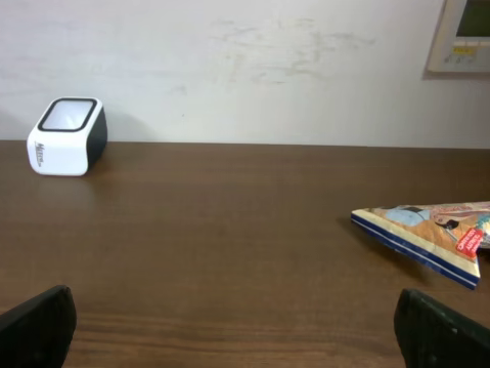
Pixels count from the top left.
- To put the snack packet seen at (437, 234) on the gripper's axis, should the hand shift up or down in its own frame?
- Down.
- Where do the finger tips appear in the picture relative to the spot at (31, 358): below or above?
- Above.
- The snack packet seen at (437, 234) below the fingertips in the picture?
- No.
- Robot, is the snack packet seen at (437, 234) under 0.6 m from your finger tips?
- Yes.
